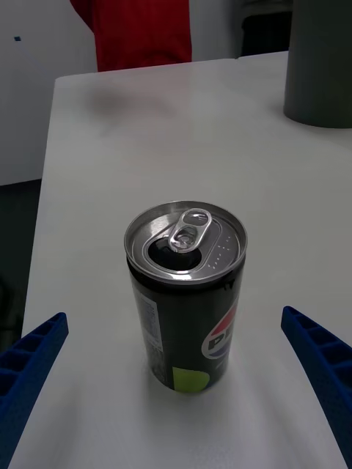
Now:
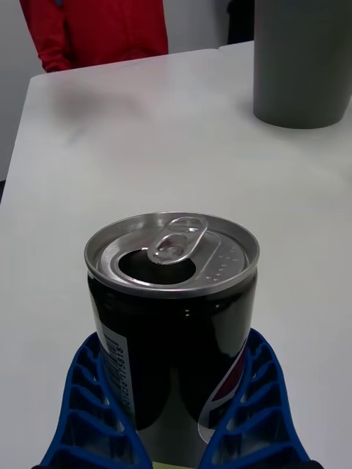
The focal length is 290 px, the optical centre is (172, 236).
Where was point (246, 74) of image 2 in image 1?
[270, 80]
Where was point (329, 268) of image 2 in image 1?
out of view
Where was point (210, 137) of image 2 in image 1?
[245, 134]
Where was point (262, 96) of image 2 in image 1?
[296, 96]
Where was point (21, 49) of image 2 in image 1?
[43, 55]
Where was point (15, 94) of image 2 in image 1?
[33, 98]
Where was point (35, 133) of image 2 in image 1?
[68, 125]
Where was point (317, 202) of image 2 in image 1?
out of view
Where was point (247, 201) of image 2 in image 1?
[291, 191]
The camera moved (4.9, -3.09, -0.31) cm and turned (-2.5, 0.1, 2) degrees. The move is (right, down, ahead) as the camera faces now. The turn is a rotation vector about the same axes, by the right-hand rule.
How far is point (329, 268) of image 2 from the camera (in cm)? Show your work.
Same point in image 1: out of view, so can't triangulate
Depth by eye ≈ 25.6 cm
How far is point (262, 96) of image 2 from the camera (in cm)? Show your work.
Same point in image 1: (296, 96)
Lens distortion: small
Corrected for the turn = (296, 96) rotated by (2.5, -0.1, -2) degrees = (293, 76)
Parallax in x = 293 − 262 = 31 px
Pixels from centre = 293 − 172 = 121 px
Depth = (focal length × move right − pixels from centre × move ahead) ÷ parallax = (290 × 4.9 − 121 × (-0.31)) ÷ 31 = (1421 − (-37.51)) ÷ 31 = 1458.51 ÷ 31 = 47.0 cm
